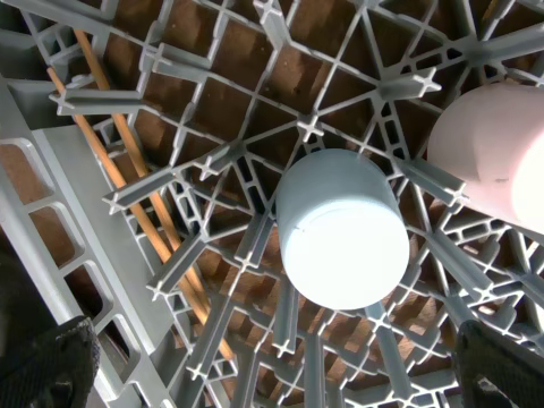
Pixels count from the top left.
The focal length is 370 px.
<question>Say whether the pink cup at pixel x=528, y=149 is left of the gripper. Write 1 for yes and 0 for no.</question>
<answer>0</answer>
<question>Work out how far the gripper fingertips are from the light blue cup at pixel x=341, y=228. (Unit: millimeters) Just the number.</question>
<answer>78</answer>
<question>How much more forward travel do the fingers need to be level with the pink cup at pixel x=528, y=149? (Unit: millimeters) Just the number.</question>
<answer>73</answer>
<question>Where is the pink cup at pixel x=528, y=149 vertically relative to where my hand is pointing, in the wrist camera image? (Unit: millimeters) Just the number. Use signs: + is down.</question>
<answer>-29</answer>
